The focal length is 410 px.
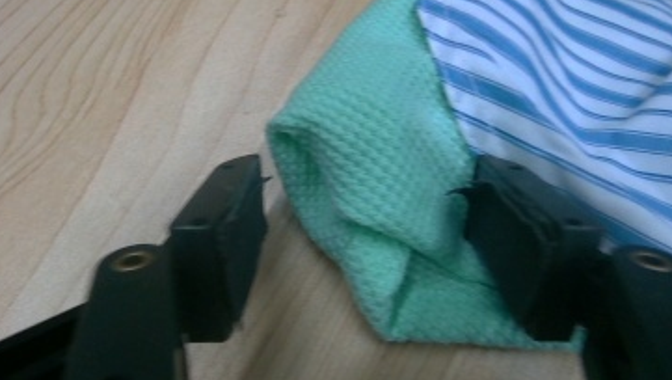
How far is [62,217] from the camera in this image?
0.352 ft

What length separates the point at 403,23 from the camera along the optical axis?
10.7cm

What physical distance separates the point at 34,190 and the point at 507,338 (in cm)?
12.9

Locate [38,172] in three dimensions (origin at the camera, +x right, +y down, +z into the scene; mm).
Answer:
(-83, -5, 112)

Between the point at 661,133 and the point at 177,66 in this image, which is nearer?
the point at 661,133

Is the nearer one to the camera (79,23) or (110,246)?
(110,246)

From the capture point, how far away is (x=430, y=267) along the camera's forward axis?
9.2cm

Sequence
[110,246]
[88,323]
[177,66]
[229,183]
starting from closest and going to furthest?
[88,323], [229,183], [110,246], [177,66]

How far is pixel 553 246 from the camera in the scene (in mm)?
68

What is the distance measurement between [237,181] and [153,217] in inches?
1.55

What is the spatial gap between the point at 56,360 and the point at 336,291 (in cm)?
5.9

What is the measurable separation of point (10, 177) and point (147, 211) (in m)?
0.04

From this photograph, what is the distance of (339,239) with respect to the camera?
0.291 ft

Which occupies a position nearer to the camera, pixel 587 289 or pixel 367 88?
pixel 587 289

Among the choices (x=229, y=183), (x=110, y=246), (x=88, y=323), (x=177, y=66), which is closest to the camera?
(x=88, y=323)

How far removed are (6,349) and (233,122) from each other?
0.08m

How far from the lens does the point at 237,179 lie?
84 millimetres

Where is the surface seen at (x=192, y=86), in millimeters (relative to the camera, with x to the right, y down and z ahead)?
(-44, -32, 126)

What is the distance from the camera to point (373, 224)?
85 mm

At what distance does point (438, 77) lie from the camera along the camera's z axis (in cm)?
10.0

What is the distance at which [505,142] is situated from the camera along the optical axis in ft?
0.32

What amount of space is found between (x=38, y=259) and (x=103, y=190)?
2.3cm

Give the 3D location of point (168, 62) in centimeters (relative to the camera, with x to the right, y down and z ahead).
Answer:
(-5.3, -4.1, 12.9)
